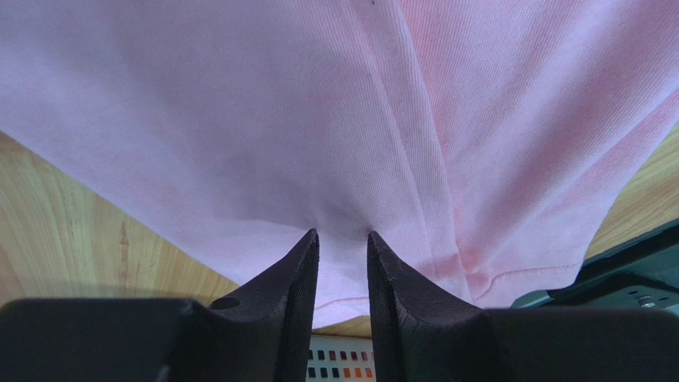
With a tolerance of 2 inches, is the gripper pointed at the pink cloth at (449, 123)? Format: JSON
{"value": false}
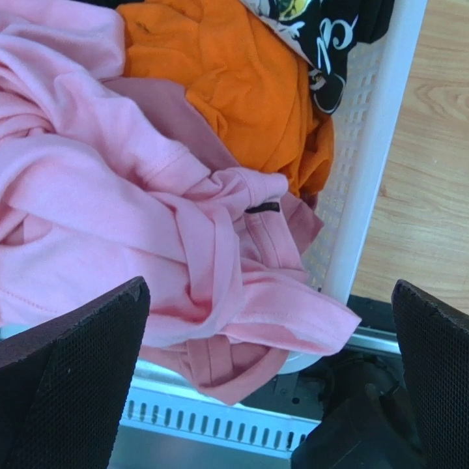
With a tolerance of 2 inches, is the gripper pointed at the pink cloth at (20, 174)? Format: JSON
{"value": false}
